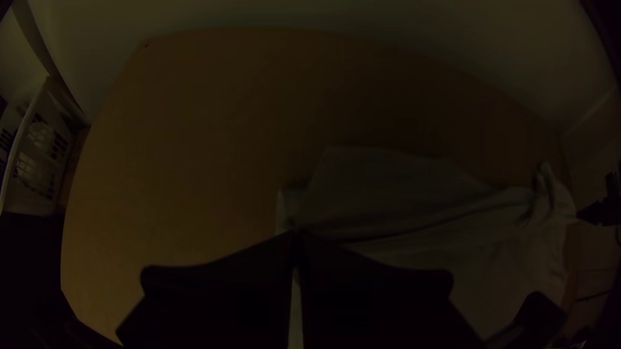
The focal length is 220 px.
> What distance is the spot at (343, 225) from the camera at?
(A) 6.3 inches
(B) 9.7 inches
(A) 6.3 inches
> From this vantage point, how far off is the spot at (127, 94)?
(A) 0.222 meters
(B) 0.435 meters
(A) 0.222 meters
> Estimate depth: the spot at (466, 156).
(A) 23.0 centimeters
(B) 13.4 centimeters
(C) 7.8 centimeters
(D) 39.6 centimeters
(A) 23.0 centimeters
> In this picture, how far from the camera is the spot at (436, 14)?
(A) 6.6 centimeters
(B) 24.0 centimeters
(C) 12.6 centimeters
(B) 24.0 centimeters
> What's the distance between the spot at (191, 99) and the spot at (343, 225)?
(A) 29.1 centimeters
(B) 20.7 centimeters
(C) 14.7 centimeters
(B) 20.7 centimeters
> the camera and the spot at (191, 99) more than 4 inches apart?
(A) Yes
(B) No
(A) Yes
